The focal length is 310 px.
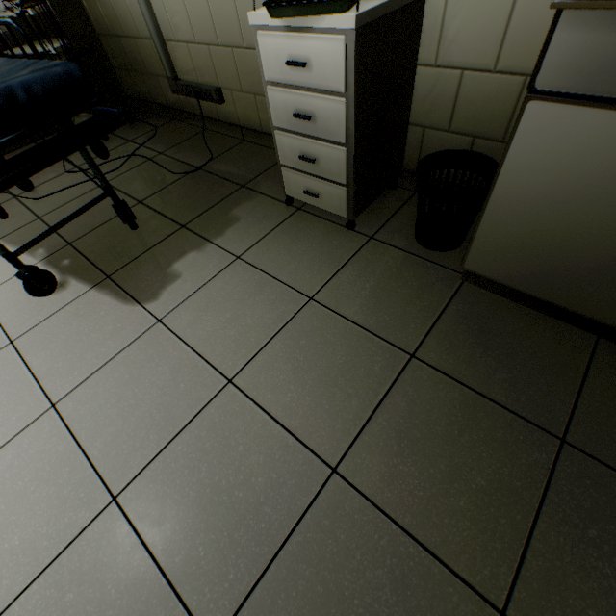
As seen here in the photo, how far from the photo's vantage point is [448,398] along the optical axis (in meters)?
1.06

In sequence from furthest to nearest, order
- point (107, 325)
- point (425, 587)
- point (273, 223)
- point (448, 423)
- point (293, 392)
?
point (273, 223), point (107, 325), point (293, 392), point (448, 423), point (425, 587)

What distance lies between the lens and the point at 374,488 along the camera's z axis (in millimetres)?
924

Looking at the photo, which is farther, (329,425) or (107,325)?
(107,325)

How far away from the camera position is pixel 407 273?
1.43m

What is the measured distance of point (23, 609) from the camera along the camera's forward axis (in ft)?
2.76

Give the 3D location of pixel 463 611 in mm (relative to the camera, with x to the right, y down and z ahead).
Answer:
(377, 737, 748)

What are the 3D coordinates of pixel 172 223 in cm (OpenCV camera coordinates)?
(-83, -52, 189)

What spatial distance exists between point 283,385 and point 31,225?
215 centimetres

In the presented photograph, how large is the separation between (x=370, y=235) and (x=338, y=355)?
0.74 metres

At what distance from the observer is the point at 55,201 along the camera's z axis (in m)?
2.23

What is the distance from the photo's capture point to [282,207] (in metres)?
1.87

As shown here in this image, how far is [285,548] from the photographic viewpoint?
86cm

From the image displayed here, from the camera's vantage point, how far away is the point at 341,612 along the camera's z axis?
77 centimetres

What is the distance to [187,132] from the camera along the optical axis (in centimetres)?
274

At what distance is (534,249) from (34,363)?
6.69 feet

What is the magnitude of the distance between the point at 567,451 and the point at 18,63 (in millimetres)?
2492

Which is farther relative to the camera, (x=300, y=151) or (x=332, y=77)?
(x=300, y=151)

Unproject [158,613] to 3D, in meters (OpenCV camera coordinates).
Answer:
(-0.39, 0.80, 0.81)

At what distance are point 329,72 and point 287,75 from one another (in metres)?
0.22

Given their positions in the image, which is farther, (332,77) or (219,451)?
(332,77)

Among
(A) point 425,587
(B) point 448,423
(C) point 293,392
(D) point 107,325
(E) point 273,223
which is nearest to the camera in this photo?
(A) point 425,587

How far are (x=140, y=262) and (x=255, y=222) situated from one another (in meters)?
0.68
